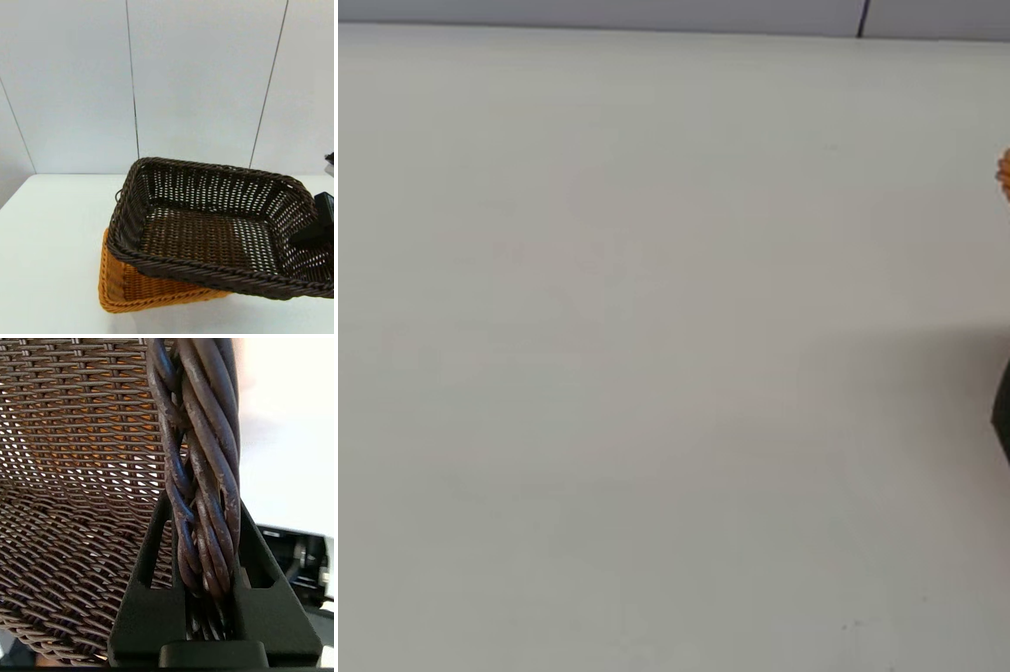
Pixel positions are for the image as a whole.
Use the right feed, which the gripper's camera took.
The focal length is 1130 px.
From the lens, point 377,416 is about 421 mm away.
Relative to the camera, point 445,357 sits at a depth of 455 mm.
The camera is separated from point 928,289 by 542 mm.
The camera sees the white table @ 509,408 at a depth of 435 mm.
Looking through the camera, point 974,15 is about 790 mm away.
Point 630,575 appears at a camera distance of 373 mm.
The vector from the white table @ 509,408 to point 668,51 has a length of 373 mm.
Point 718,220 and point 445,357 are 176 mm apart.
